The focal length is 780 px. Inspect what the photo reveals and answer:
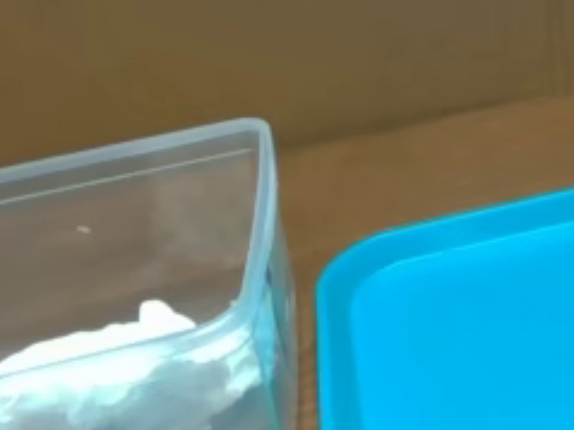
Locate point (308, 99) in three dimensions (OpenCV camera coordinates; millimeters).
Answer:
(19, -89, 614)

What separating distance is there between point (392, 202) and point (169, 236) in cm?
14.9

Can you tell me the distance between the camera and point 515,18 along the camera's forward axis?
568 millimetres

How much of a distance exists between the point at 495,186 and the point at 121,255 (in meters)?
0.231

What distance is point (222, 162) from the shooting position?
0.420m

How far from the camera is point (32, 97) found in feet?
2.080

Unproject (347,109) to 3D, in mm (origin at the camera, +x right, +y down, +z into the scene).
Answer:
(49, -82, 615)

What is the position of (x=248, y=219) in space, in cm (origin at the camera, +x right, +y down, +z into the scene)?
(-1.9, 0.3, 43.6)

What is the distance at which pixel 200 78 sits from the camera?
0.613m

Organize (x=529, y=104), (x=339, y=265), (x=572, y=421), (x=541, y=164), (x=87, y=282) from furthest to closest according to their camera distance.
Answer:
(x=529, y=104)
(x=541, y=164)
(x=87, y=282)
(x=339, y=265)
(x=572, y=421)

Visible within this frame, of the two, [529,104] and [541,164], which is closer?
[541,164]

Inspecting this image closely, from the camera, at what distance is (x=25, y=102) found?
637 mm

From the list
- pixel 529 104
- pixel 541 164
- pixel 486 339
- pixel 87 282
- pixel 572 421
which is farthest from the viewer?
pixel 529 104

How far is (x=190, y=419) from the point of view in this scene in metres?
0.281

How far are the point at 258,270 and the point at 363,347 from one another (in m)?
0.114

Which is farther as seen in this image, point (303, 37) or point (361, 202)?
point (303, 37)

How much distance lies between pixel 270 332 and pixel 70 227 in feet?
0.615

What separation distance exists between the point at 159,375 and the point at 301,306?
6.74 inches

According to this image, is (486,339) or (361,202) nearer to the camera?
(486,339)

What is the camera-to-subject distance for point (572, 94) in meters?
0.588

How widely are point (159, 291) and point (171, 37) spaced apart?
22.2cm

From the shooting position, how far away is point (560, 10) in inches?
22.15

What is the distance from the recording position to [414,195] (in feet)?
1.671
